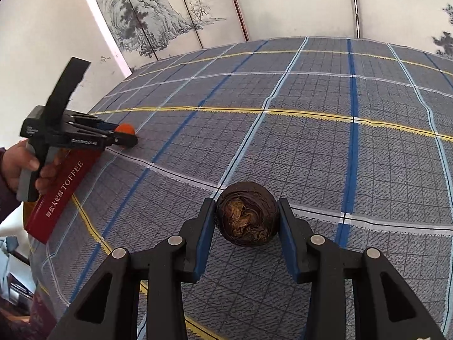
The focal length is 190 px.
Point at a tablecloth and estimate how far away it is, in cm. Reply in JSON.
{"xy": [309, 145], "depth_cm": 17.0}
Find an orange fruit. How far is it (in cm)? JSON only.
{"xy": [125, 128], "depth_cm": 24.9}
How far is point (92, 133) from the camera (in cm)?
16.9
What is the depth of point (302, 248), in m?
0.071
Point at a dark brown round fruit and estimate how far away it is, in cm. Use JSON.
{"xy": [246, 218], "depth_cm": 9.7}
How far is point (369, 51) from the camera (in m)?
0.285
